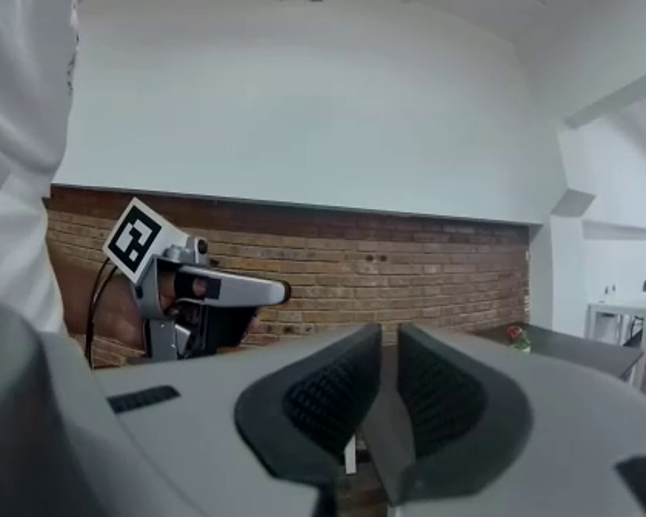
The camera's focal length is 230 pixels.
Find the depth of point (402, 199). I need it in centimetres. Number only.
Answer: 100.5
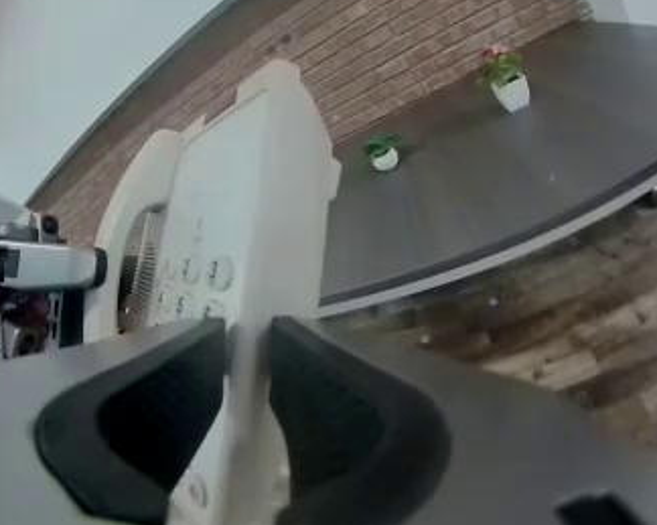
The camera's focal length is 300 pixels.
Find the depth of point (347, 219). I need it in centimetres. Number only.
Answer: 67.6
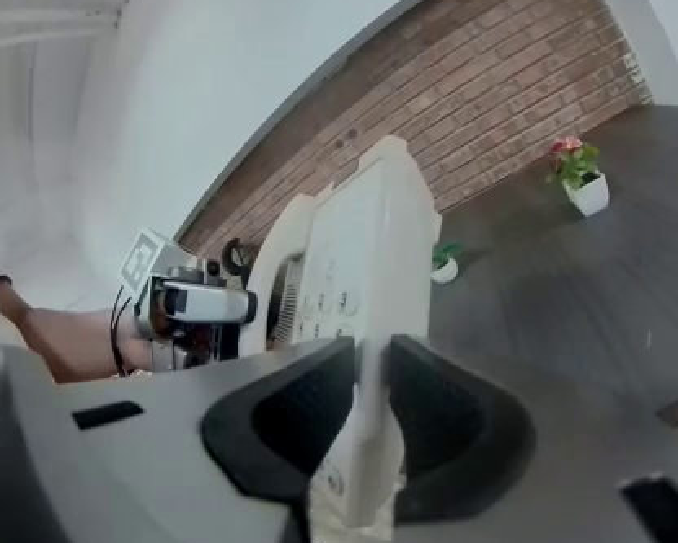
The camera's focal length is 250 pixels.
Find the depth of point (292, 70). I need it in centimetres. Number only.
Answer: 64.8
